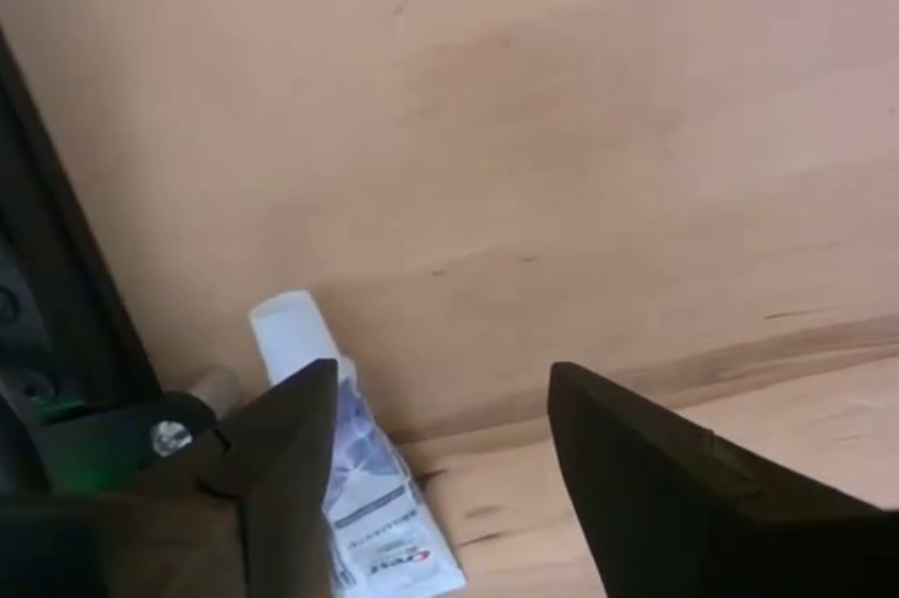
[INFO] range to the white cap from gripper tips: 4.3 cm
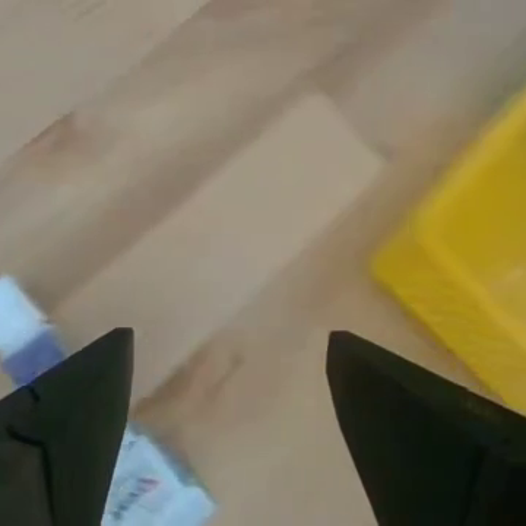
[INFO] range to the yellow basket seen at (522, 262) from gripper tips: 13.9 cm
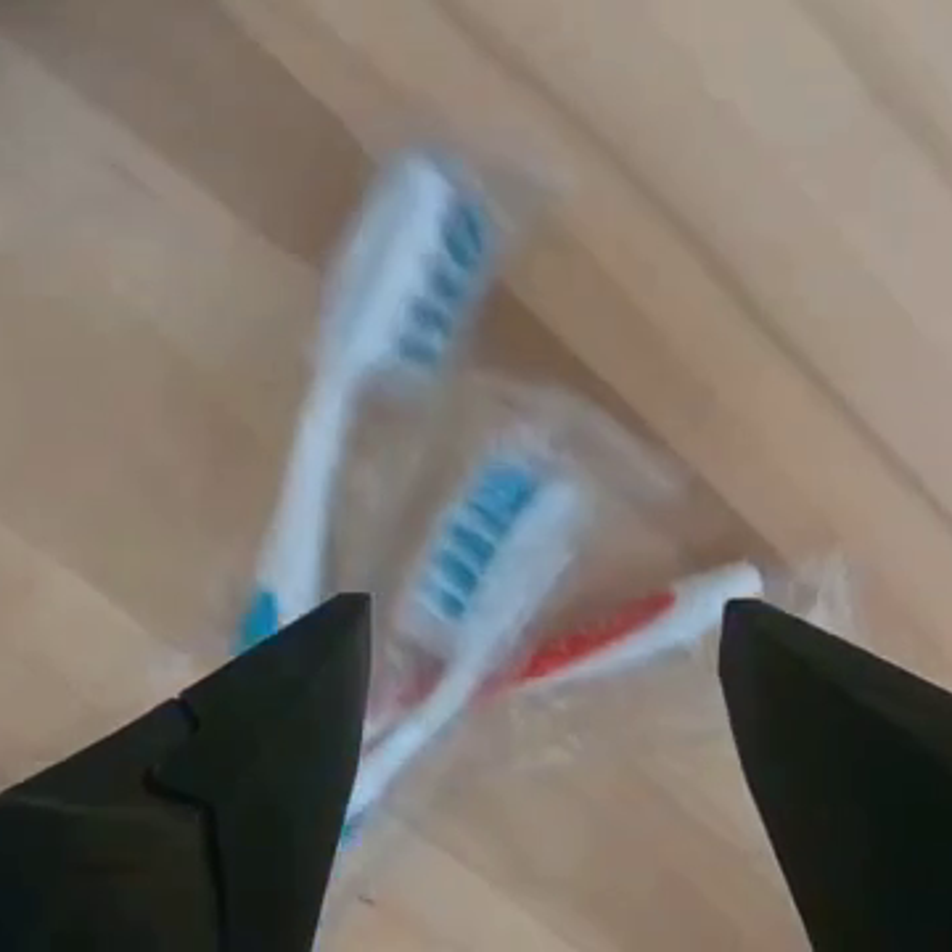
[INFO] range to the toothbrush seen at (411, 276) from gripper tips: 6.4 cm
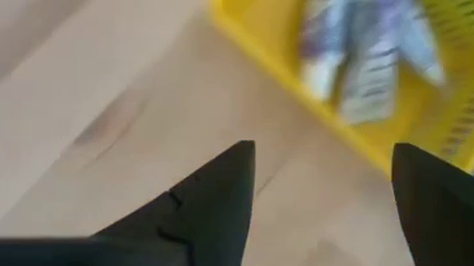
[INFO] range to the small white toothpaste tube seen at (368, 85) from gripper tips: 12.9 cm
